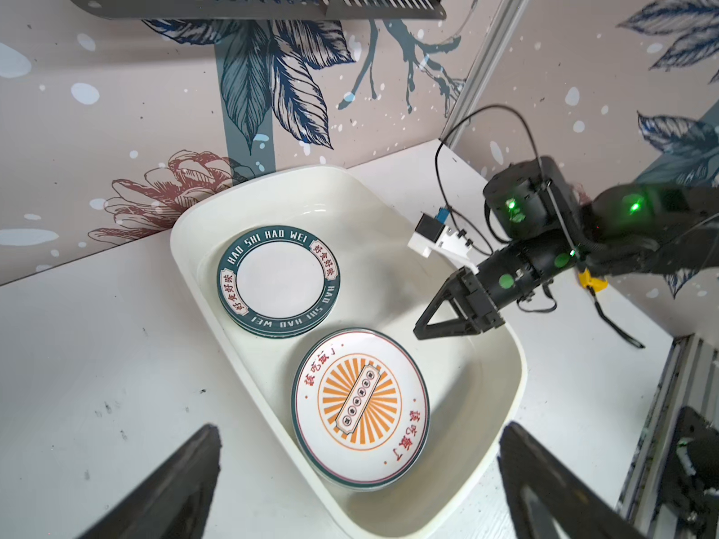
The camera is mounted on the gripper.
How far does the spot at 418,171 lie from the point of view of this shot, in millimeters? Looks like 761 millimeters.
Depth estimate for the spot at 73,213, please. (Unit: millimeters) Roughly 407 millimeters from the viewpoint.
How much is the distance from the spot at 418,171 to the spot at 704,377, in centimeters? Straight line: 70 centimeters.
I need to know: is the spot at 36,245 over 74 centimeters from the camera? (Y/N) N
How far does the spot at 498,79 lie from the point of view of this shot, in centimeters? It's roughly 76 centimeters from the lens.
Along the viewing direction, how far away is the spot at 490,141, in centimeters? Its depth is about 83 centimeters.
